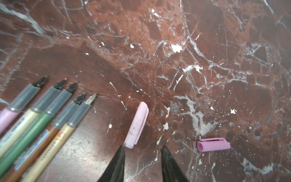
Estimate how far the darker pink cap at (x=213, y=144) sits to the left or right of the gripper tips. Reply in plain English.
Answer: Taken left-right from the claw, the darker pink cap at (x=213, y=144) is located 11.8 centimeters right.
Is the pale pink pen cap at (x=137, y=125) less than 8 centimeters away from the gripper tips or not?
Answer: yep
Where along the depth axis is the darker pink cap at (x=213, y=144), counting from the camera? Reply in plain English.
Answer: The distance from the camera to the darker pink cap at (x=213, y=144) is 16.6 centimeters.
